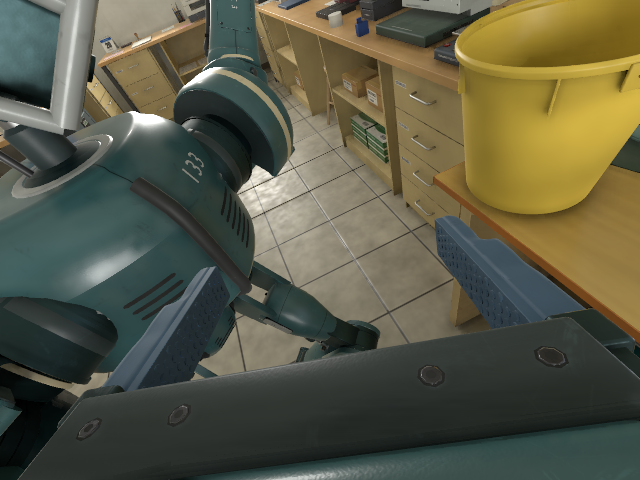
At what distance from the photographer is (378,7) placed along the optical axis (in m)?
1.342

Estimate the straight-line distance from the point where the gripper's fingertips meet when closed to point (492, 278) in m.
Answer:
0.078

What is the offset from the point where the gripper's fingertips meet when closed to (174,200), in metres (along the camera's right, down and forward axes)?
(-0.139, -0.047, 0.126)

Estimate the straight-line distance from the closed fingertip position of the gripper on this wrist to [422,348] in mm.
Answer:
95

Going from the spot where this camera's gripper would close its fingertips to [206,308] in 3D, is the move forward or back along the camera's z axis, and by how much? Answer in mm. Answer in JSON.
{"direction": "back", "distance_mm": 18}

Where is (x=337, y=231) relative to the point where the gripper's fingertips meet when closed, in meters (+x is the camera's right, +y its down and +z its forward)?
(0.096, -0.058, 1.531)

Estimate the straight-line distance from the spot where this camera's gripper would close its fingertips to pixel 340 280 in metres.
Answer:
1.324

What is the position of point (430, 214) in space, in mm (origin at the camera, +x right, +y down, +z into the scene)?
(497, -115, 1335)

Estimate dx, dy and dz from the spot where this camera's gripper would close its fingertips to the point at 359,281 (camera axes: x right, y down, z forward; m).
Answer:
(0.187, 0.189, 1.274)

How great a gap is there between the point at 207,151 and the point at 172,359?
0.319m

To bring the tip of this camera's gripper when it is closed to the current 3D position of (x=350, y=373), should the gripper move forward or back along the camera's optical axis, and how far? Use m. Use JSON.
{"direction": "back", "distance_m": 0.093}

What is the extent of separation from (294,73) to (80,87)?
10.510ft

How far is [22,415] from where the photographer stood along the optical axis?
0.844ft

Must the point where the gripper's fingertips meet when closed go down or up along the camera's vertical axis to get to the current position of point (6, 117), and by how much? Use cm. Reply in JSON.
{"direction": "up", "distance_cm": 9.0}

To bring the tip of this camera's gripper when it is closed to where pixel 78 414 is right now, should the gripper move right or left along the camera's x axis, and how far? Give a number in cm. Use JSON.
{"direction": "left", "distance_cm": 5.7}

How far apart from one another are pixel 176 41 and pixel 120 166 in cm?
425.9

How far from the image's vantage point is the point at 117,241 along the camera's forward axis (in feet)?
0.853

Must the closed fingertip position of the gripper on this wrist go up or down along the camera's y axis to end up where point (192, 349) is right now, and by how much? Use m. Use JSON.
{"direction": "down", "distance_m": 0.034}

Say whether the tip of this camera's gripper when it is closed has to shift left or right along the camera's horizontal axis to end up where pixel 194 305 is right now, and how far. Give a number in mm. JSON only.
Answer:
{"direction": "left", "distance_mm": 56}

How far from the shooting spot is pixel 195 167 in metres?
0.324
